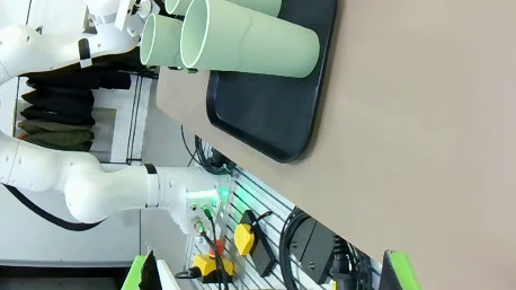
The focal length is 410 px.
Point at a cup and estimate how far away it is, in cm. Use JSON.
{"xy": [227, 35], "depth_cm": 43.2}
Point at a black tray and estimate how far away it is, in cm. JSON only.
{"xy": [266, 111], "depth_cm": 61.4}
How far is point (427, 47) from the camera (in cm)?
36.5
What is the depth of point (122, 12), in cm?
74.5
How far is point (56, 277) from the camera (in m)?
4.868
